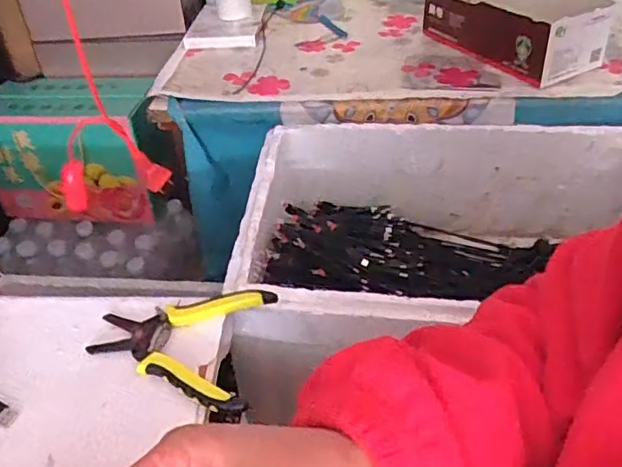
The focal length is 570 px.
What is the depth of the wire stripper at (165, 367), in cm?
50.6
